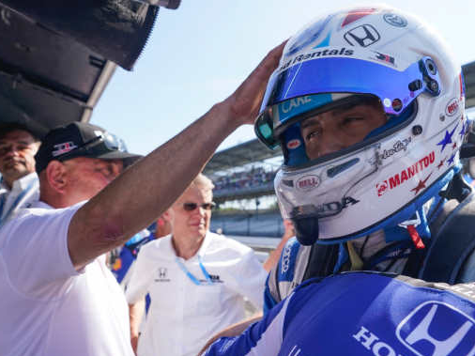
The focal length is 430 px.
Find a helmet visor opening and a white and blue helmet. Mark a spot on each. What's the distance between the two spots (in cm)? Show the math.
Helmet visor opening: pixel (341, 83), depth ~ 54.9 cm
White and blue helmet: pixel (390, 147), depth ~ 55.7 cm
Offset across the image ~ 10.3 cm
Depth offset = 55.7 - 54.9 = 0.8 cm
Distance = sqrt(offset across the image**2 + depth offset**2) = sqrt(10.3**2 + 0.8**2) = 10.3 cm
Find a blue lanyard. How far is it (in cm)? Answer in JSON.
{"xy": [11, 207], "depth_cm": 122.1}
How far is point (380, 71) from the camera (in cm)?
55.9
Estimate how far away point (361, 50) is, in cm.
57.2
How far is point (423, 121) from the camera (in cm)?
57.9
